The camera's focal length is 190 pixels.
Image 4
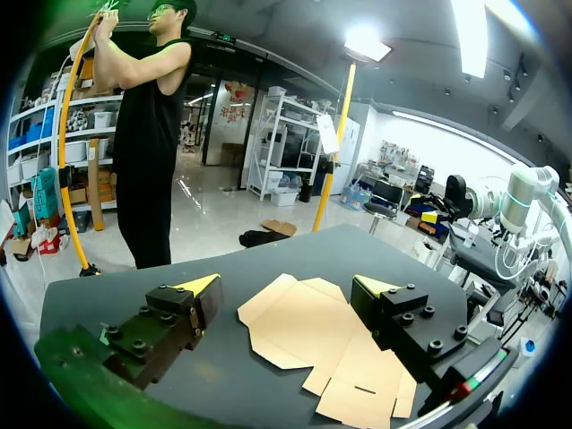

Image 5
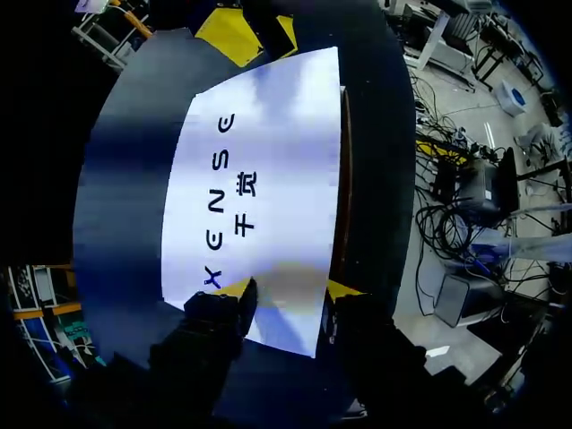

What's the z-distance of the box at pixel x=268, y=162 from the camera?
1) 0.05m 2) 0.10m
2
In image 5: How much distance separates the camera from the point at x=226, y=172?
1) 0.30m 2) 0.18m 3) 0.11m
3
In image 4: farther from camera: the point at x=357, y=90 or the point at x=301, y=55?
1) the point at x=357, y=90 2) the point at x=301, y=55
1
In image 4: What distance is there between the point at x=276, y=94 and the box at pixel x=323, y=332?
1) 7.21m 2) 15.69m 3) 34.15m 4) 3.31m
4
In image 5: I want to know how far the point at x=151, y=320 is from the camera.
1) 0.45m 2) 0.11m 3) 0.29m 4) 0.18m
4
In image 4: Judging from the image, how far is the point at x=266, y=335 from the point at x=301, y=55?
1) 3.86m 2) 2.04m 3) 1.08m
1
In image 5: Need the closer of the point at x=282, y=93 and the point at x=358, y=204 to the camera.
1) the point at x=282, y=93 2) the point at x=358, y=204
1
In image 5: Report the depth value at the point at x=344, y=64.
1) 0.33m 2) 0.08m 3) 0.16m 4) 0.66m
3
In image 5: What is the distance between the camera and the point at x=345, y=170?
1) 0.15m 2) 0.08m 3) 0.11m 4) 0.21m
1
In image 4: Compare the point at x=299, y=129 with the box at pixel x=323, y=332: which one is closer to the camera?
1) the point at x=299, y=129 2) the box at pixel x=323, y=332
2
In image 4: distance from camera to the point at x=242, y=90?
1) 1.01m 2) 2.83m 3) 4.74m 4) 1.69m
2
